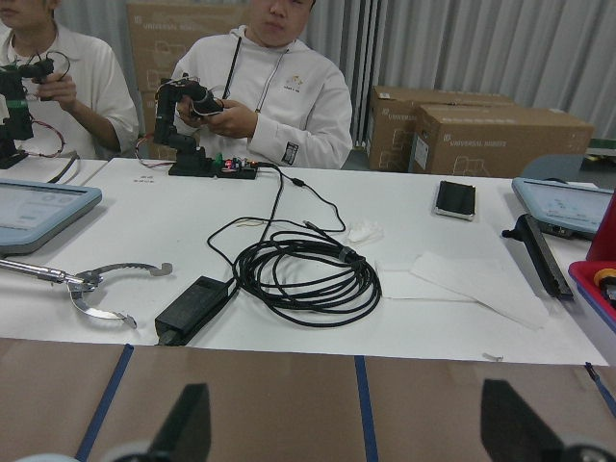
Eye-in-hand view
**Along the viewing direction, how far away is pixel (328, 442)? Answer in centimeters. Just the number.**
38.3

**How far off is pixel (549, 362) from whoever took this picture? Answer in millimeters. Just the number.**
579

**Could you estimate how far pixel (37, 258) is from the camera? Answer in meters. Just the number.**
0.714

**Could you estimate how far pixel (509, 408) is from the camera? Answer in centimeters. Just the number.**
12.5

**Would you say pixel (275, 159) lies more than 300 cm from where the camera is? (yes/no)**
No.

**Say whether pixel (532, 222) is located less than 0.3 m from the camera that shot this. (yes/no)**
No.

